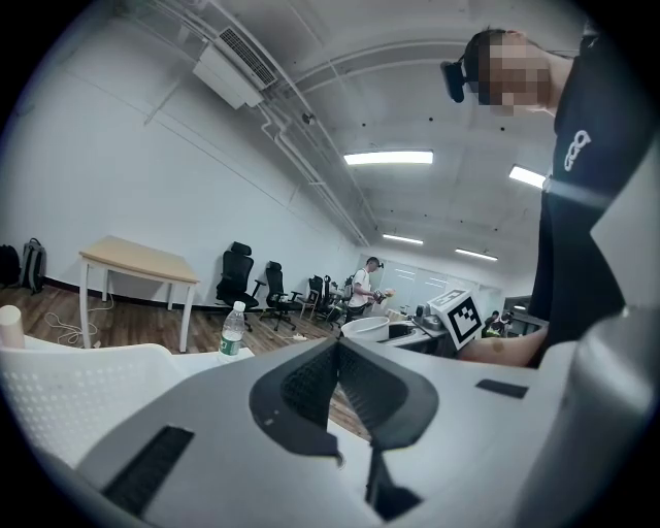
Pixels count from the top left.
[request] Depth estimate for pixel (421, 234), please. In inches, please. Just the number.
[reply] 199.7
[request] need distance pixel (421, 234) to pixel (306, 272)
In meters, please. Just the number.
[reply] 4.158
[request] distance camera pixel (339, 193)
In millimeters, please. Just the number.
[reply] 3981
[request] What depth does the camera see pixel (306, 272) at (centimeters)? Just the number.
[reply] 393.1
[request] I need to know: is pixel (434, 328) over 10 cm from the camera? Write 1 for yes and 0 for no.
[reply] 1
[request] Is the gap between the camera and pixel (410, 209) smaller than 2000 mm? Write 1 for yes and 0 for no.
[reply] 0
